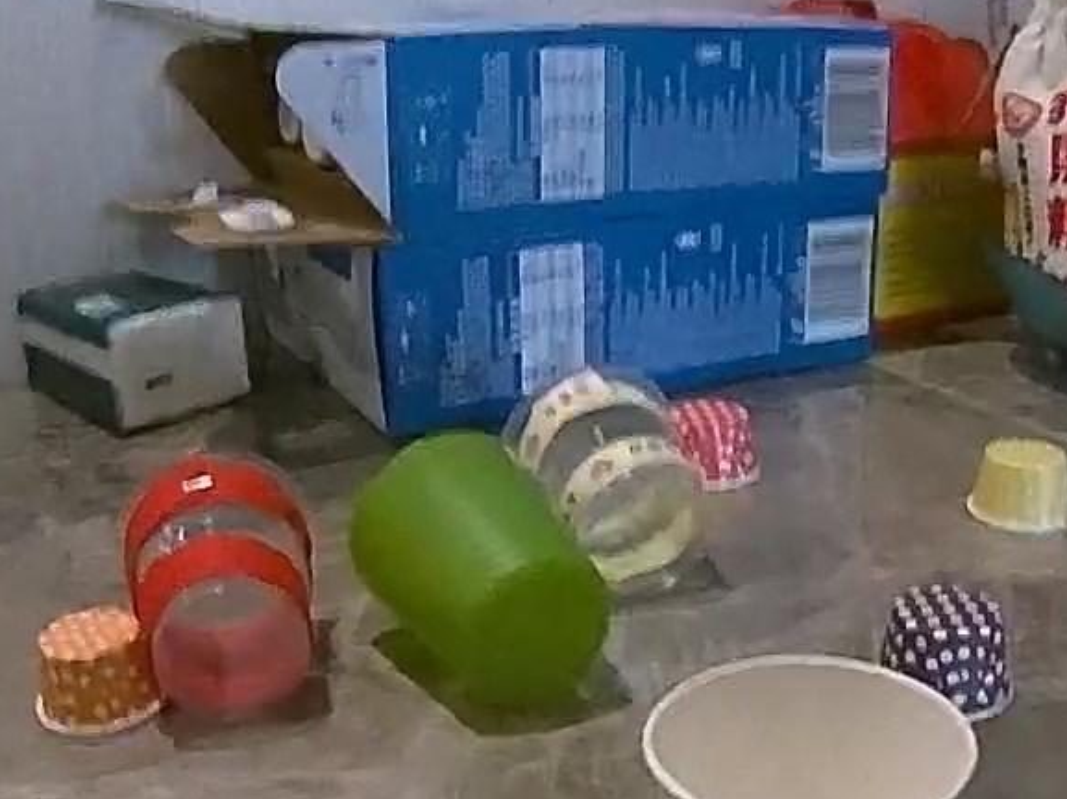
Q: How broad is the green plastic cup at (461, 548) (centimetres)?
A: About 5.9 centimetres
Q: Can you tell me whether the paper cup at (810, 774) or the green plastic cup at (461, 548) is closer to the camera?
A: The paper cup
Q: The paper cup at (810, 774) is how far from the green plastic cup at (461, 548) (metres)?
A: About 0.164 metres
